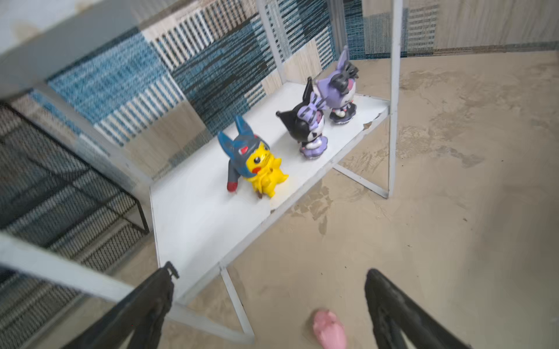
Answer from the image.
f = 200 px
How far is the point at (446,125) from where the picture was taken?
0.359 meters.

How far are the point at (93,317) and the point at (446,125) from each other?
0.770 meters.

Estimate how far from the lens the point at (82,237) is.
0.431 meters.

